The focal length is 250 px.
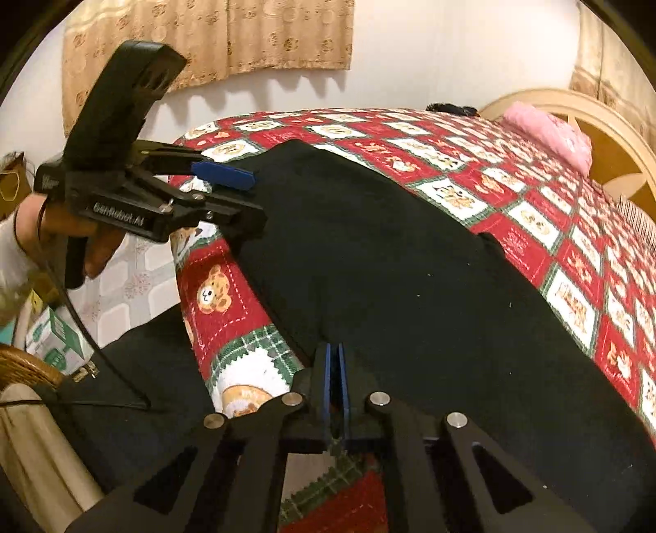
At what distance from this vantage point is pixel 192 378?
0.186m

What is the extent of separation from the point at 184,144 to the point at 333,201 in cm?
37.4

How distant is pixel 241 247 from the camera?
17.4 cm

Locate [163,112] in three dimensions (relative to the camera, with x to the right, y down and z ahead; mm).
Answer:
(-800, -818, 807)

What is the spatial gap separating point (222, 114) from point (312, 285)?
1.330 m

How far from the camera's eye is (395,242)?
0.555 feet

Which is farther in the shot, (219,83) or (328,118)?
(219,83)

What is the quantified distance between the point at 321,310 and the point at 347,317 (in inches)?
0.61

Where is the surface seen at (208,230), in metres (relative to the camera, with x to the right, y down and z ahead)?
(-0.104, -0.045, 0.196)

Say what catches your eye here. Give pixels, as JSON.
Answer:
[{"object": "wicker basket", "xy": [25, 369]}]

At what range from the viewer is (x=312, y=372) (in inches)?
3.71

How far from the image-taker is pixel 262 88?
3.289ft

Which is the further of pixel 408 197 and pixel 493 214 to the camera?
pixel 493 214

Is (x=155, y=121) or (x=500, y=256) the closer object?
(x=500, y=256)

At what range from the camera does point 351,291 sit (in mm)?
145

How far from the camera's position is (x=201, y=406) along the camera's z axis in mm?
169

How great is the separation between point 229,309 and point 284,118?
47.1 cm

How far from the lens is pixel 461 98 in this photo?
1353 millimetres
